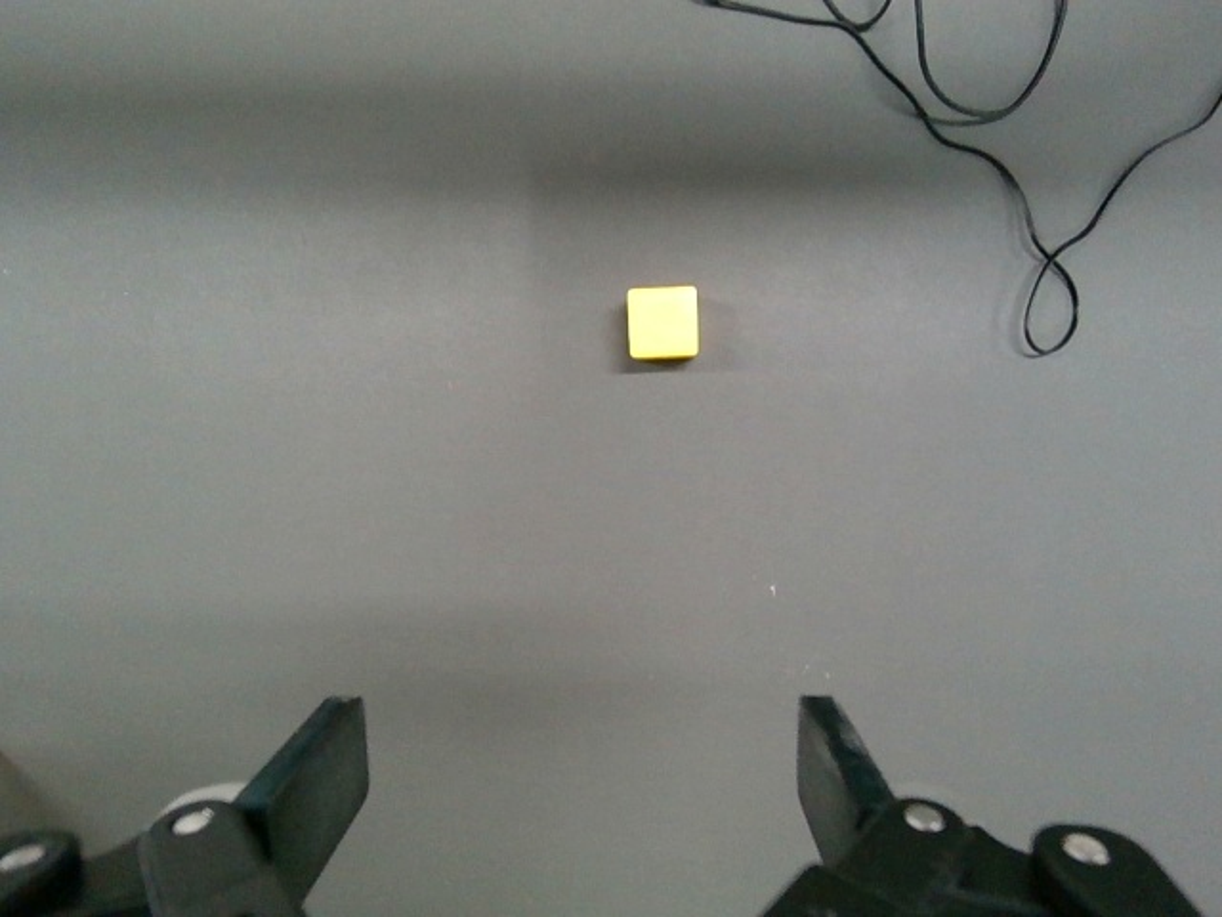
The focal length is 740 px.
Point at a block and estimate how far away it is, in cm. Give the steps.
Location: (663, 319)
Endpoints: (662, 287), (662, 360)
Apparent size = 360 - 287 = 73 px
Actual size ≈ 5.2 cm
Depth = focal length · actual size / apparent size = 740 · 5.2 / 73 = 52.7 cm
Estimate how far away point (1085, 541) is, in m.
0.580
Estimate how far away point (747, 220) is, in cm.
57.6
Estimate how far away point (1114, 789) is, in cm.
59.7
